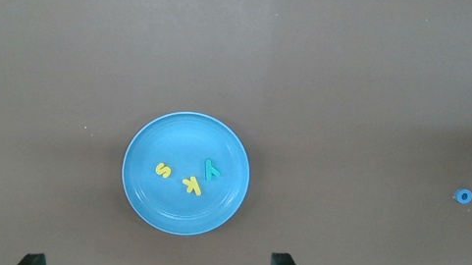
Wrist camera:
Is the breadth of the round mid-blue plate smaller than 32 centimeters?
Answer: yes
